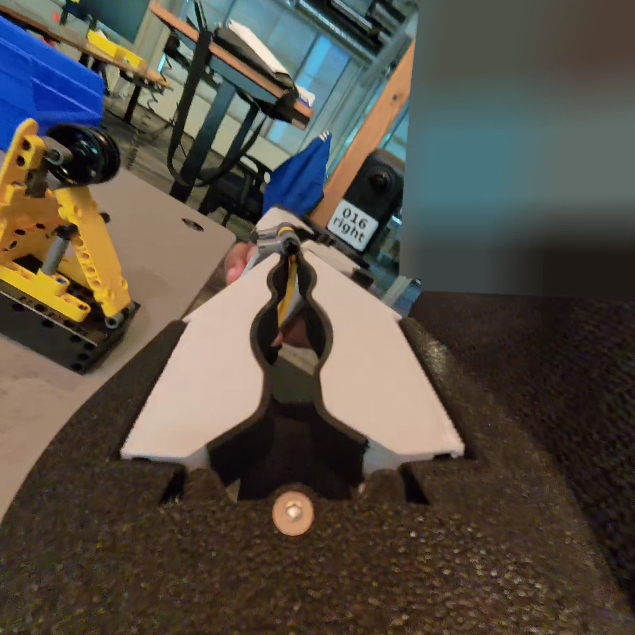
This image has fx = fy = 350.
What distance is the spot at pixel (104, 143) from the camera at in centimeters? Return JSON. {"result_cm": 16.9}
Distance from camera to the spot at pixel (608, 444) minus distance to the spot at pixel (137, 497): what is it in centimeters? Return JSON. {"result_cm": 8.5}
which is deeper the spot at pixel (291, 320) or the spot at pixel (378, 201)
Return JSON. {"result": "spot at pixel (378, 201)"}
